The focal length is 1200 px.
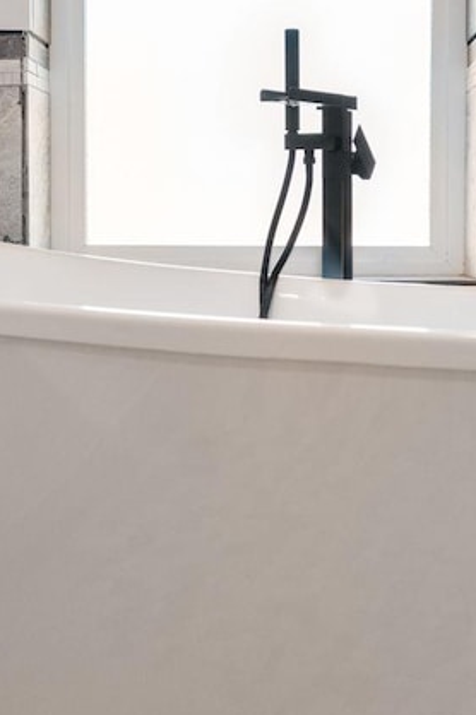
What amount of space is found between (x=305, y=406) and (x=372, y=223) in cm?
144

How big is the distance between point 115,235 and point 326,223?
0.68 meters

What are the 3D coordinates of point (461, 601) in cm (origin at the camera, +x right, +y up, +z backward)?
(23, -25, -124)

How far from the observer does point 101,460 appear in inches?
50.1

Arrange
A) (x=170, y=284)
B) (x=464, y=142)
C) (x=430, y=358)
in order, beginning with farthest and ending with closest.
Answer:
(x=464, y=142) > (x=170, y=284) > (x=430, y=358)

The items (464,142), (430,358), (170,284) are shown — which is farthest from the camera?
(464,142)

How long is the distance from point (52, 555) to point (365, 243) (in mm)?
1414

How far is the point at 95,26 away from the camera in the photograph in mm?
2544

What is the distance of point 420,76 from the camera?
2.54 meters

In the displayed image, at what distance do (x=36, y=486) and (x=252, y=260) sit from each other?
131cm

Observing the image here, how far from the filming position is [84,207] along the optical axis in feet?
8.44

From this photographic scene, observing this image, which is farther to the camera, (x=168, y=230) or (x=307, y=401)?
(x=168, y=230)

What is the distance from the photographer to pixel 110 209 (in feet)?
8.51

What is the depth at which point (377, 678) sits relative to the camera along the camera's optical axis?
1.30 m

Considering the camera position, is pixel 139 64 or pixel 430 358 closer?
pixel 430 358

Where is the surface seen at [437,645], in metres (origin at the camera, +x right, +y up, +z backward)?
(0.21, -0.30, -1.26)

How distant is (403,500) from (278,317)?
83cm

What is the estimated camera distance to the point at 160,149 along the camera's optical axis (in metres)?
2.57

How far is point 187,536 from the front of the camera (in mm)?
1284

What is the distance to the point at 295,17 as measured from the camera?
254cm

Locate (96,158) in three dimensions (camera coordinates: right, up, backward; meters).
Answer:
(-0.31, 0.43, -2.58)

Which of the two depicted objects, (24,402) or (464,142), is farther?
(464,142)

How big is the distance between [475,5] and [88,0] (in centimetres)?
82
